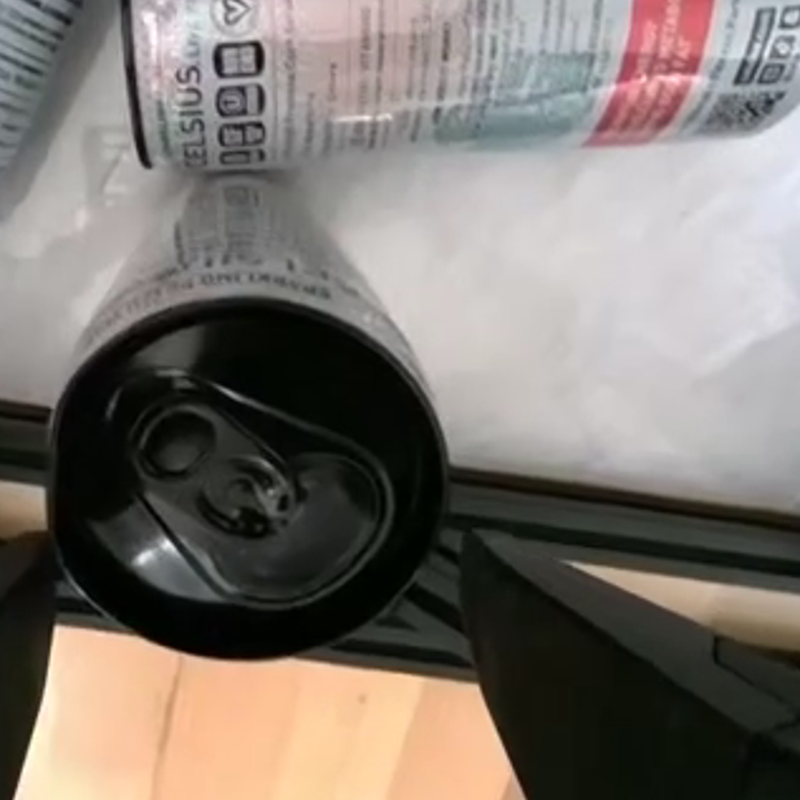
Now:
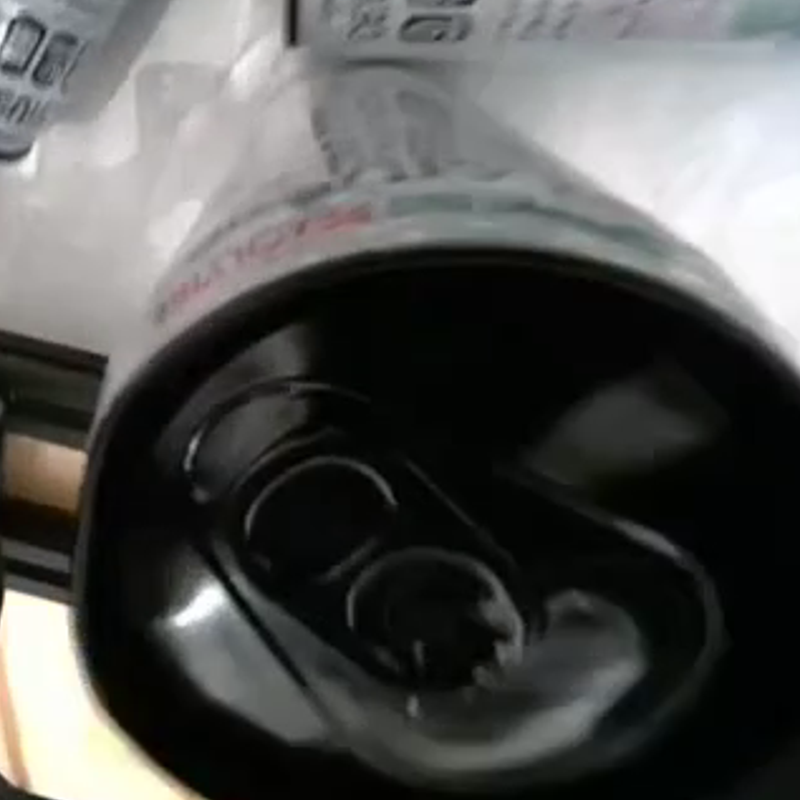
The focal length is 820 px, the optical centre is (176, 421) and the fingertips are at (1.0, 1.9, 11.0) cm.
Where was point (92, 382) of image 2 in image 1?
[31, 423]
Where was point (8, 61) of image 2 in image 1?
out of view
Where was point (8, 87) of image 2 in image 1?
out of view
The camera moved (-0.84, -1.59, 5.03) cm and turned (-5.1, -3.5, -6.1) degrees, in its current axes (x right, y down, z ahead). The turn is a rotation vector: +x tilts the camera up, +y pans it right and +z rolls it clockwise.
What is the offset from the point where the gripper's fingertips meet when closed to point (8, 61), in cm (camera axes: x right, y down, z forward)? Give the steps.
In image 1: out of view, so can't triangulate
Depth by eye ~ 14.4 cm
Right of the camera = (x - centre x) * depth / focal length = (8 - 176) * 14.4 / 820 = -3.0 cm
Down from the camera = (y - centre y) * depth / focal length = (61 - 421) * 14.4 / 820 = -6.3 cm
Offset = (right, down, depth) - fingertips = (-3.0, -6.3, 14.4) - (1.0, 1.9, 11.0) = (-4.0, -8.2, 3.4) cm
Would the fingertips close on that exact spot? no
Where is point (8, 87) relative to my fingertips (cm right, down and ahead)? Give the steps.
In image 1: out of view, so can't triangulate
Depth by eye ~ 14.7 cm
Right of the camera = (x - centre x) * depth / focal length = (8 - 176) * 14.7 / 820 = -3.0 cm
Down from the camera = (y - centre y) * depth / focal length = (87 - 421) * 14.7 / 820 = -6.0 cm
Offset = (right, down, depth) - fingertips = (-3.0, -6.0, 14.7) - (1.0, 1.9, 11.0) = (-4.0, -7.9, 3.7) cm
Would the fingertips close on that exact spot? no
